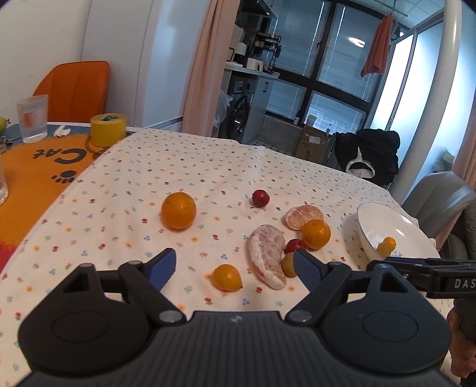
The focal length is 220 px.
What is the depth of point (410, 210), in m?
1.017
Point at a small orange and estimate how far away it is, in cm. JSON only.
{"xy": [316, 231], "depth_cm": 26.1}
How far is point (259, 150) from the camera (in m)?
0.499
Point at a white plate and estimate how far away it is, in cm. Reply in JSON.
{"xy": [379, 222], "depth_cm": 34.0}
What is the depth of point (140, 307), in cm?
6.0
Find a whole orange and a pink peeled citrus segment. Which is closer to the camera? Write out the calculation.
Whole orange: pixel (179, 207), depth ≈ 23.3 cm
Pink peeled citrus segment: pixel (298, 215), depth ≈ 30.0 cm
Depths: 23.3 < 30.0
Closer to the camera: whole orange
